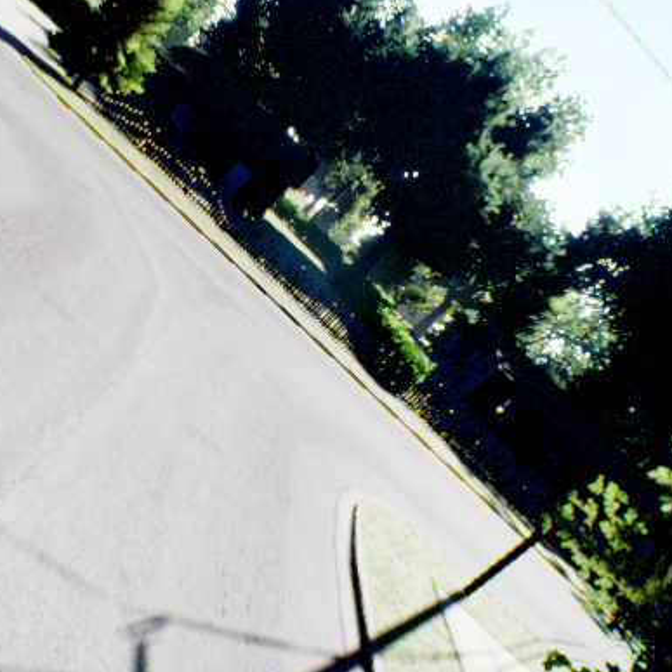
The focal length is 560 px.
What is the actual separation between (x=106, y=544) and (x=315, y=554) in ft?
12.2

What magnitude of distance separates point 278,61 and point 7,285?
5933 cm

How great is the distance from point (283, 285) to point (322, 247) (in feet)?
141

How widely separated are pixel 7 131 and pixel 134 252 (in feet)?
12.0

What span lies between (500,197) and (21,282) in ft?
112

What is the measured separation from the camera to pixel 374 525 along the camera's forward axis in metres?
10.2

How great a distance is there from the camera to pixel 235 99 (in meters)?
35.1

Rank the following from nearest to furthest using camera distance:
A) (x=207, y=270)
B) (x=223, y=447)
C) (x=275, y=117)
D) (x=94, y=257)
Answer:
1. (x=223, y=447)
2. (x=94, y=257)
3. (x=207, y=270)
4. (x=275, y=117)

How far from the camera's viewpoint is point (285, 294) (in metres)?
22.8

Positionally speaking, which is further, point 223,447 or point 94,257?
point 94,257

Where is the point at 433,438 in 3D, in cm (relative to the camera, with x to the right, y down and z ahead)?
(388, 424, 2392)

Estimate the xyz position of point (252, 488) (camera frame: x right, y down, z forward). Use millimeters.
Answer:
(-1198, 2125, 7699)

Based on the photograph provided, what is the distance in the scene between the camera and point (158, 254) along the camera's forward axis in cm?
1279

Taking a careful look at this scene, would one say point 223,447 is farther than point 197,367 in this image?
No

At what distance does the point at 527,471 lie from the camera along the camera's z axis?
41.6 metres

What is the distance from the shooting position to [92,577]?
4.29m

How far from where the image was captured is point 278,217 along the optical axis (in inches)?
2462

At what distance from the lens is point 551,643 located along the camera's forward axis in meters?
14.1

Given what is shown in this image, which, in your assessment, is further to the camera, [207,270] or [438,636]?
[207,270]

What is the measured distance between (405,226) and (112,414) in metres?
42.6

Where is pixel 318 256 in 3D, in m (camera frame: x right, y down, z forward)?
(-2.36, -9.38, 64.97)

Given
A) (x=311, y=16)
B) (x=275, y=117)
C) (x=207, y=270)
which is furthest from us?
(x=275, y=117)

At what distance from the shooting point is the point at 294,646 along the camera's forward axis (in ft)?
19.1
